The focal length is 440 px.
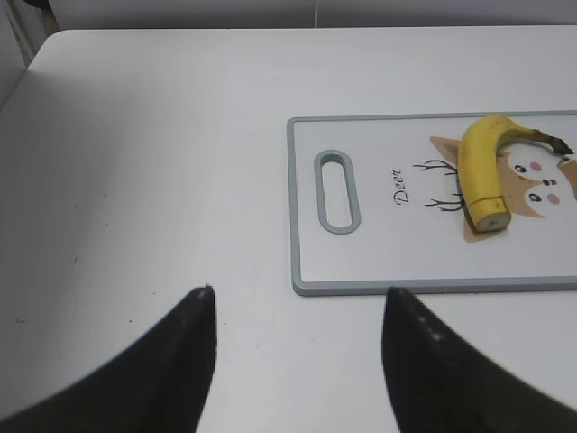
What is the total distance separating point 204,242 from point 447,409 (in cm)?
35.3

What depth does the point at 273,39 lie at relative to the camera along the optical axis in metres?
0.64

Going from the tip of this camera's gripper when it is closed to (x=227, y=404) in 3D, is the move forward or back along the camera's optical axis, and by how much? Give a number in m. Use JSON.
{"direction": "forward", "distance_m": 0.201}

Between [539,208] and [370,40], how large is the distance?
1.114ft

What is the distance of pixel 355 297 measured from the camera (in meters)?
0.38

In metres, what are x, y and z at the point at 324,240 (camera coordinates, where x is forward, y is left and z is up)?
(0.408, -0.030, -0.036)

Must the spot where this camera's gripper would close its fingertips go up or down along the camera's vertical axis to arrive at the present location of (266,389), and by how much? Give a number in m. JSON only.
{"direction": "down", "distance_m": 0.106}

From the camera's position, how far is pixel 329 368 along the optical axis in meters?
0.34

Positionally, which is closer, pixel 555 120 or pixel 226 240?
pixel 226 240

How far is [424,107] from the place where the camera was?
53.9cm

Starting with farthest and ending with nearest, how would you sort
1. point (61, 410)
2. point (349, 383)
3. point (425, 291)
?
point (425, 291) → point (349, 383) → point (61, 410)

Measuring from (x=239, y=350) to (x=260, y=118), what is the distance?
0.28 meters

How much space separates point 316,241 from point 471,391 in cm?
33.6

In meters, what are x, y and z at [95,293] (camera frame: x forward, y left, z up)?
(0.377, 0.167, -0.078)

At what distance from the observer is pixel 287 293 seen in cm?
37.8

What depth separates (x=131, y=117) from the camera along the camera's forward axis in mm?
526

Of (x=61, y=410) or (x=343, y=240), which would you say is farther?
(x=343, y=240)

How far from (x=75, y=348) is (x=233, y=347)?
4.80 inches

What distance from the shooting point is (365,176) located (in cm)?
45.9

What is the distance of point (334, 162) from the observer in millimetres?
476

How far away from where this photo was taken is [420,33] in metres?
0.65

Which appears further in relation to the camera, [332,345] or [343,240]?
[343,240]

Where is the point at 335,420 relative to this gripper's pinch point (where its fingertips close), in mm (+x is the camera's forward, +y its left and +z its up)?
(195, -29, -122)

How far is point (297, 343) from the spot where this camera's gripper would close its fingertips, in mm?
244

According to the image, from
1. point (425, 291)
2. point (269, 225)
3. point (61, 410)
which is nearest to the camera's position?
point (61, 410)

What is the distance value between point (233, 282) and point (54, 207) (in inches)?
7.85

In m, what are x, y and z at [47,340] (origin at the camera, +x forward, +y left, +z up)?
(0.351, 0.192, -0.109)
